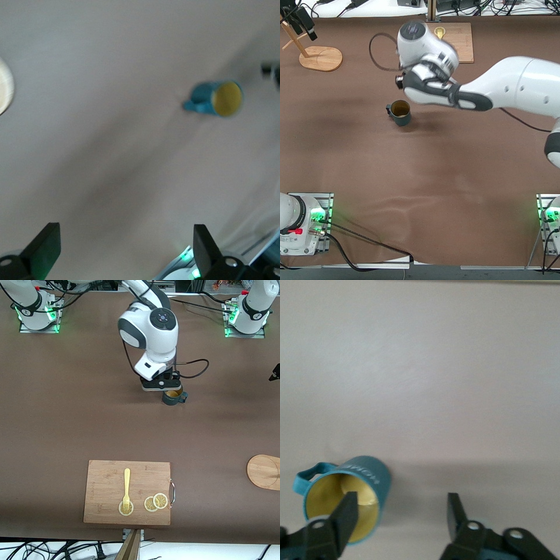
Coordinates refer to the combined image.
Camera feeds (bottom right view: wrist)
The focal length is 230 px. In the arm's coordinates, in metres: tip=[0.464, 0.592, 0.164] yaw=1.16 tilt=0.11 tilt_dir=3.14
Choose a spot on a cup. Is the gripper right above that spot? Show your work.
Cup: at (371, 477)
Where the gripper would land: (415, 459)
Offset right in the picture ≈ -0.047 m
Offset up in the picture ≈ -0.007 m
Picture right, in the arm's axes = (cos(yaw), sin(yaw)) = (cos(1.16), sin(1.16)) = (0.399, 0.917)
Picture up, in the arm's axes = (-sin(yaw), cos(yaw)) = (-0.917, 0.399)
Move = offset right × picture right + offset up × picture up = -0.047 × (0.399, 0.917) + (-0.007) × (-0.917, 0.399) = (-0.012, -0.046) m
Target = tip + move = (0.464, 0.592) + (-0.012, -0.046) = (0.452, 0.546) m
Length of the move = √((-0.012)² + (-0.046)²) = 0.048 m
Lined up (within 0.02 m)? 0.048 ≥ 0.02, so no
